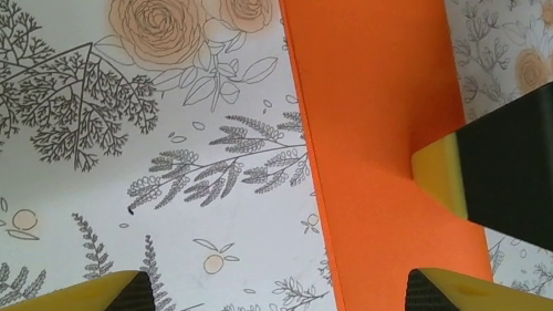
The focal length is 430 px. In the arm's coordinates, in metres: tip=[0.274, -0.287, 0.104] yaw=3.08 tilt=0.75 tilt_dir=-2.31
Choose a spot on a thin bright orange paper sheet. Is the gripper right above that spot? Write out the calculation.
Thin bright orange paper sheet: pixel (378, 107)
Going straight down, the gripper lands at: (165, 239)
Offset right in the image ≈ 0.098 m
Offset up in the image ≈ 0.056 m
Image right, in the arm's axes = (cos(yaw), sin(yaw)) = (cos(3.08), sin(3.08)) = (-0.998, 0.062)
Image up, in the arm's axes = (-sin(yaw), cos(yaw)) = (-0.062, -0.998)
Move = offset right · image right + offset up · image up = 0.098 · (-0.998, 0.062) + 0.056 · (-0.062, -0.998) = (-0.101, -0.050) m
Target = tip + move = (0.274, -0.287) + (-0.101, -0.050) = (0.173, -0.337) m
Distance to move = √((-0.101)² + (-0.050)²) = 0.113 m
Lined up (within 0.02 m)? 0.113 ≥ 0.02, so no
